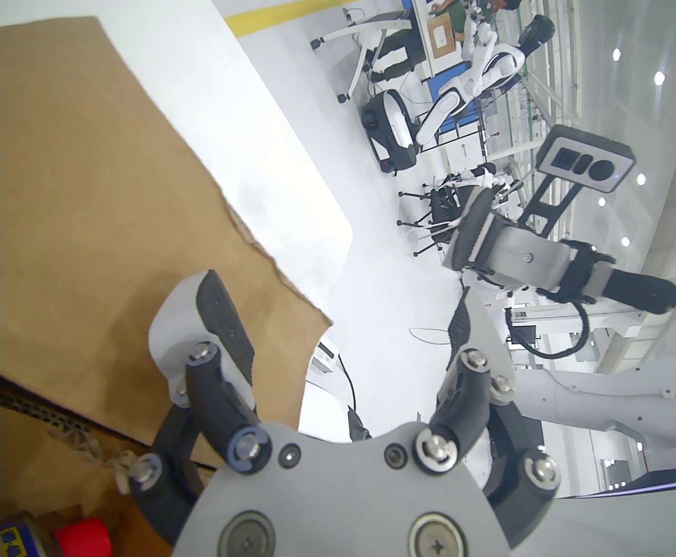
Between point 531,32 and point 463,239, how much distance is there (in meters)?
2.570

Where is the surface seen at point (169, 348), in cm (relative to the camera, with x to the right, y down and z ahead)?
(-5.8, 2.3, 8.1)

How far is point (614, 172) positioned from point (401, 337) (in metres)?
2.319

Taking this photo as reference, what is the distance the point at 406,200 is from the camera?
304.5 cm

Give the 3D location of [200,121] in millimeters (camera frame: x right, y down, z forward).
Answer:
(-171, -187, 289)

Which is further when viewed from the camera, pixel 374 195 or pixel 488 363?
pixel 374 195

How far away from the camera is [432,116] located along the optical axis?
2212 millimetres

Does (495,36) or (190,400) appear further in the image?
(495,36)

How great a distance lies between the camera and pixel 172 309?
8.5 centimetres

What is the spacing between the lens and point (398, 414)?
2111 millimetres

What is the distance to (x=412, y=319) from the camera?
266.4 centimetres

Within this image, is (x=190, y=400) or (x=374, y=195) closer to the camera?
(x=190, y=400)

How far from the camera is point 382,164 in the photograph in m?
2.505

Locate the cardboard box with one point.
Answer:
(106,211)

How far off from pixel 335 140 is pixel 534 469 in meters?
2.135

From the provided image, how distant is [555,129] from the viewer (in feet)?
0.643

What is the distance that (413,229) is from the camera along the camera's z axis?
10.306ft

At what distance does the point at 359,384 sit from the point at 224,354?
182.8 cm
